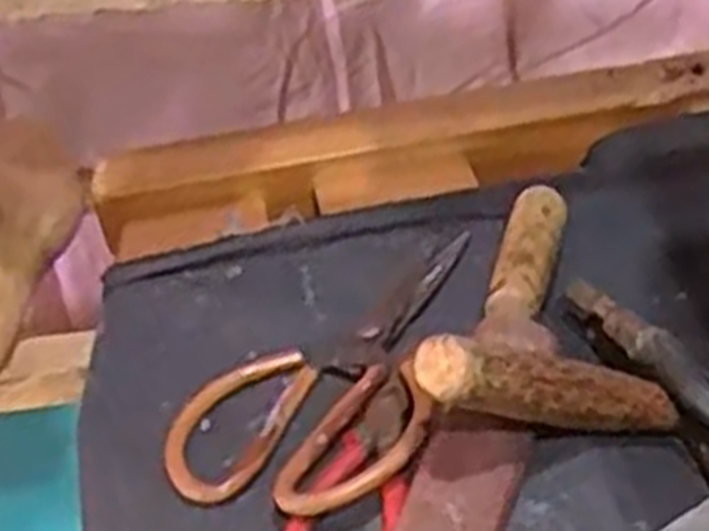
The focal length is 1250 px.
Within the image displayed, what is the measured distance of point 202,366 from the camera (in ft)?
1.958

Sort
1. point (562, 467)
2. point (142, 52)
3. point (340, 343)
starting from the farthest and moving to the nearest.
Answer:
point (142, 52), point (340, 343), point (562, 467)

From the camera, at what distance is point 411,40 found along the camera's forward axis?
1.067 meters

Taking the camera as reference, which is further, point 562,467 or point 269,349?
point 269,349

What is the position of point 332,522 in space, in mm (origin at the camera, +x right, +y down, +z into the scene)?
(-8, 103, 509)

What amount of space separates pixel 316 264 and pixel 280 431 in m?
0.121

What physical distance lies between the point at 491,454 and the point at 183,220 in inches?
10.38

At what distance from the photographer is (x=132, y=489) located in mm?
543

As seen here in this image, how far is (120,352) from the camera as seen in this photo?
2.022ft

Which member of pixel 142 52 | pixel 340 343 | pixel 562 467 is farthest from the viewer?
pixel 142 52

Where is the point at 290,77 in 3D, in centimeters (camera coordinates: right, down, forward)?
(-5.1, -15.4, 104.0)

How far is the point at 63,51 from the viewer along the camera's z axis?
0.996 m

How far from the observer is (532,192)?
0.623m

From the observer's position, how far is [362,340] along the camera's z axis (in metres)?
0.588

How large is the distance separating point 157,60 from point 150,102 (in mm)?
63

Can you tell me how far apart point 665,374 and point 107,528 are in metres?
0.253

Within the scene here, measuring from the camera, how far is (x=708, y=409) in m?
0.546

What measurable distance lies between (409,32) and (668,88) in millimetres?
383

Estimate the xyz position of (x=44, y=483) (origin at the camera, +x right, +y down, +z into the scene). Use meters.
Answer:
(-0.207, 0.148, 0.893)

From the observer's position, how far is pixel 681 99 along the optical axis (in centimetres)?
71.1

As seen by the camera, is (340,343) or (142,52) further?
(142,52)

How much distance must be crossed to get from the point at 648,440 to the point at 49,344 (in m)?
0.310
